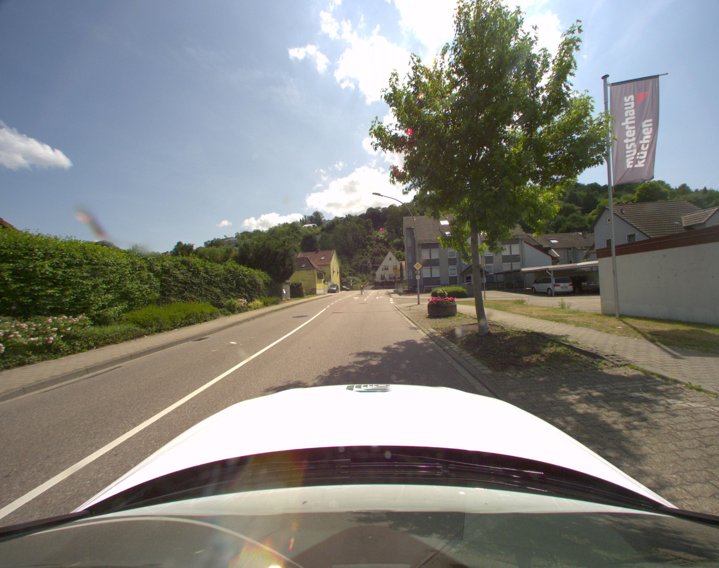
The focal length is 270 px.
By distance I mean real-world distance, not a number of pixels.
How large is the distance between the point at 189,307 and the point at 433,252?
1321 inches

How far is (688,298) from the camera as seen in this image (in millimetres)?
6874

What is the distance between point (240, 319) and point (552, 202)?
1339 cm

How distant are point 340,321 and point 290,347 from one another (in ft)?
16.3

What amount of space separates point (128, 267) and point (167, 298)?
8.73ft

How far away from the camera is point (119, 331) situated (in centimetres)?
803

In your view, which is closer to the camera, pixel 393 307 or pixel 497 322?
pixel 497 322

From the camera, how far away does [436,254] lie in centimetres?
3950

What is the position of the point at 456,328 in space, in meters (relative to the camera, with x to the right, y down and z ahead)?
(2.85, 1.40, 8.32)

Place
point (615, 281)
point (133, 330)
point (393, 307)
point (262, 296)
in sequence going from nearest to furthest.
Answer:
point (615, 281) < point (133, 330) < point (393, 307) < point (262, 296)

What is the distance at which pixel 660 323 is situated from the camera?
257 inches

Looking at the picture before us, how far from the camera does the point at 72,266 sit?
25.2 ft

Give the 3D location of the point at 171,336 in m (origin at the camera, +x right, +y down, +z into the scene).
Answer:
(-6.53, 1.81, 9.11)

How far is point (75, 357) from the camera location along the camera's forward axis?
6.47 m

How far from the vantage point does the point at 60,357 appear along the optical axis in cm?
639

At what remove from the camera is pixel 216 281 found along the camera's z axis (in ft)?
51.2

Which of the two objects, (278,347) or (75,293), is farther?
(75,293)

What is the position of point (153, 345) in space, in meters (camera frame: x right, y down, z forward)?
(-5.95, 1.77, 7.61)

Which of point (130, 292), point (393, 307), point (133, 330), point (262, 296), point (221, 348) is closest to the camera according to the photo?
point (221, 348)

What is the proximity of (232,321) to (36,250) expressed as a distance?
269 inches

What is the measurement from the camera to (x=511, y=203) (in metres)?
6.08

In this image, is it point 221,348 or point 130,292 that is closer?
point 221,348

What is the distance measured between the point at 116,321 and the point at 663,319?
16900 mm
